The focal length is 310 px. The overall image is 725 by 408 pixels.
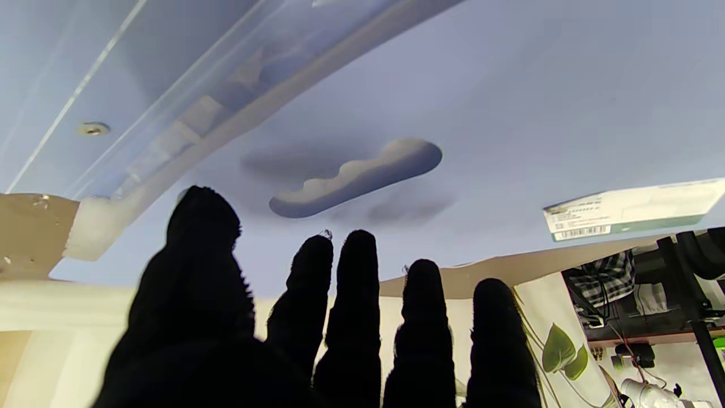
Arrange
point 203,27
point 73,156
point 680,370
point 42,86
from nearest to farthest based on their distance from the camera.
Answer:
point 203,27 → point 42,86 → point 73,156 → point 680,370

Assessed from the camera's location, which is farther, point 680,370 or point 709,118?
point 680,370

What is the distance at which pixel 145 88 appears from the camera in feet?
0.394

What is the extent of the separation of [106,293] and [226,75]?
0.432 meters

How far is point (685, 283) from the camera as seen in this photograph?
53.1cm

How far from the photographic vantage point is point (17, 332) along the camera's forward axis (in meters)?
0.369

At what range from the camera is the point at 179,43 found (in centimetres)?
10.4

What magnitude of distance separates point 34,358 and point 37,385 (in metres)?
0.032

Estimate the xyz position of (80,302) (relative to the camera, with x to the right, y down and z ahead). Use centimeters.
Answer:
(-34.9, 11.9, 39.4)

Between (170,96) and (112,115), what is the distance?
0.033m

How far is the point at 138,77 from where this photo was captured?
116 millimetres

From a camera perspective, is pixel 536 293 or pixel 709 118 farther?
pixel 536 293

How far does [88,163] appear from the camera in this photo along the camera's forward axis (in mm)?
162

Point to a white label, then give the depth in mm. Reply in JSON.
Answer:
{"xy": [634, 208], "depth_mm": 181}

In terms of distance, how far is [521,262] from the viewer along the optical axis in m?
0.342

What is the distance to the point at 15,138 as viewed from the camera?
0.476 ft

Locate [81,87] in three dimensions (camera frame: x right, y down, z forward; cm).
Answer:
(-10.6, -4.8, 12.0)

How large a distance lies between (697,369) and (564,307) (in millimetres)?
2085
